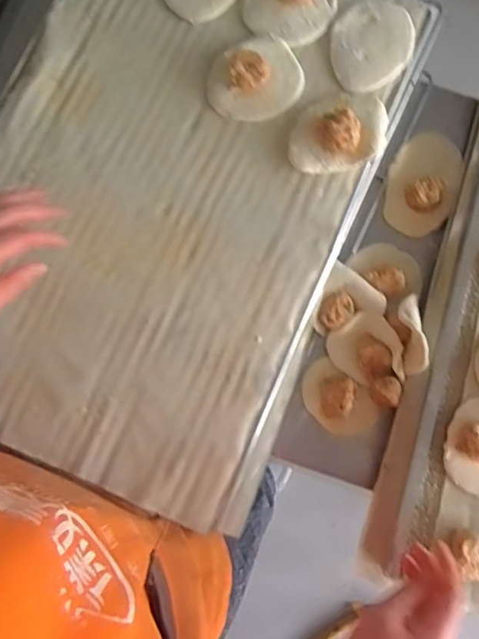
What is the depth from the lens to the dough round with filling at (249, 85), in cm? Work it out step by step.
Edges: (206, 80), (304, 80)
True span across the line of sight ≈ 10.4 cm
Apparent span = 304 − 206 = 98 px
Focal length ≈ 560 px
Depth = focal length × true span ÷ apparent span = 560 × 10.4 ÷ 98 = 59.4 cm
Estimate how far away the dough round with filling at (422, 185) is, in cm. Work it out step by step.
Edges: (422, 132), (422, 238)
True span across the line of sight ≈ 12.6 cm
Apparent span = 238 − 132 = 106 px
Depth = focal length × true span ÷ apparent span = 560 × 12.6 ÷ 106 = 66.6 cm
